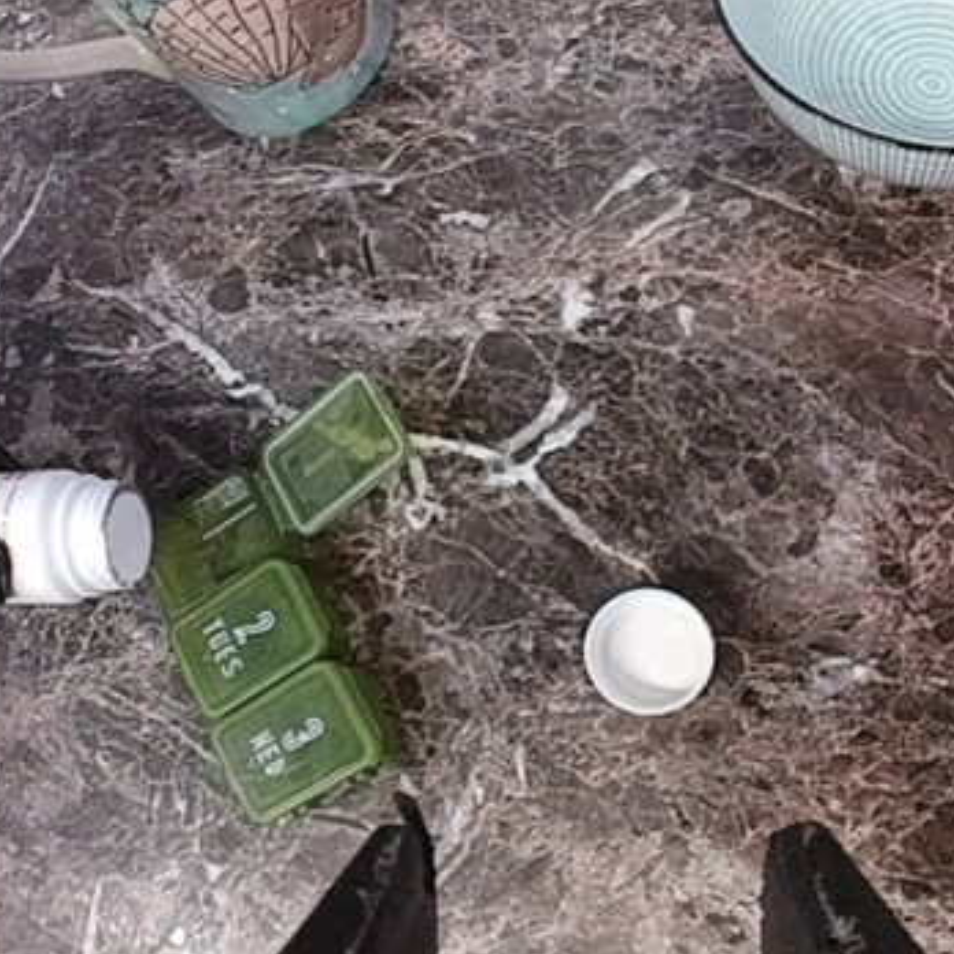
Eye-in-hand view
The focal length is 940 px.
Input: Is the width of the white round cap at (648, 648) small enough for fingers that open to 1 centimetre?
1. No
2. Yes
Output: 1
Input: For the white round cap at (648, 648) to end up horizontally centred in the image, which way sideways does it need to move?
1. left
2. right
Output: 1
